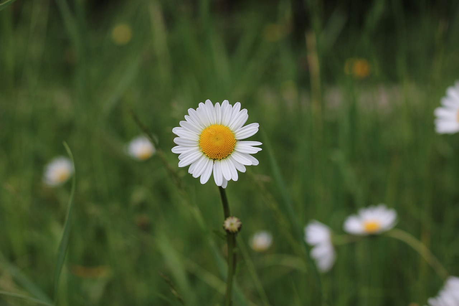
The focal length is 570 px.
### Say the depth of the grass blade @ (x=290, y=209). Give it in inches.
12.3 inches

### Under 10 inches from the camera, the surface at (x=24, y=189)?
no

### distance camera the curved grass blade @ (x=66, y=230)
Give it in inches.
10.7 inches

### what's the real distance the yellow pollen disc @ (x=217, y=141) to the grass blade @ (x=290, y=209)
Give it in inches.
2.8 inches

### What's the depth to the green stem @ (x=420, y=250) in inches?
16.4 inches

### Kindly provide the distance between the green stem @ (x=420, y=250) and the surface at (x=209, y=171). Give it in inches.
8.8 inches

